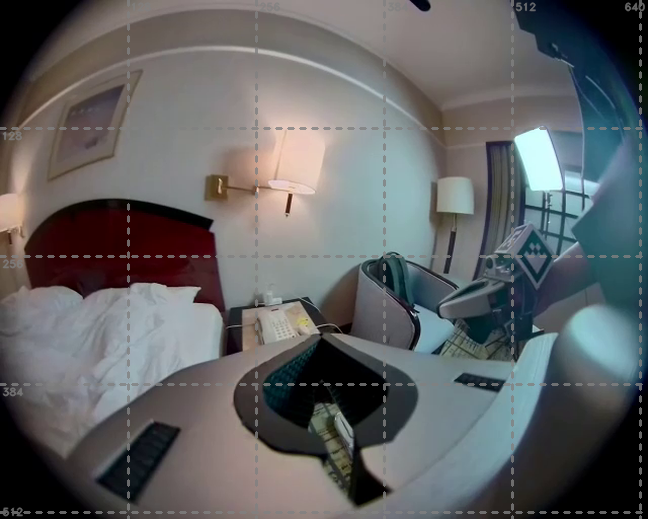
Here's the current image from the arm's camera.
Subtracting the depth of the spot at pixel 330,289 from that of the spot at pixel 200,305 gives -48.6 cm.
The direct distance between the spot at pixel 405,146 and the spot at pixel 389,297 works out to 142.4 cm.
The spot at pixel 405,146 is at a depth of 119.4 cm.
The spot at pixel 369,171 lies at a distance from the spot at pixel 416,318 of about 105.0 cm.
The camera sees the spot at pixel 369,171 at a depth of 106.7 cm.
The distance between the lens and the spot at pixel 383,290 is 84.8 cm.
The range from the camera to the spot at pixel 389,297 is 80.1 cm.
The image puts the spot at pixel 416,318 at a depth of 66.4 cm.
